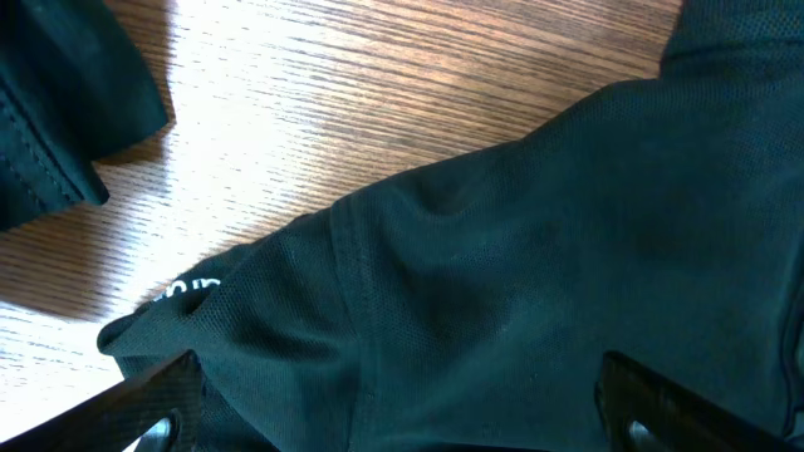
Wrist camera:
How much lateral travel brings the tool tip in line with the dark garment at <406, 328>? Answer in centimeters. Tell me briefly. For the dark garment at <406, 328>: 0.2 centimeters right.
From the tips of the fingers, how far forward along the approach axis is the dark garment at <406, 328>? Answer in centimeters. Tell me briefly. Something like 2.8 centimeters.
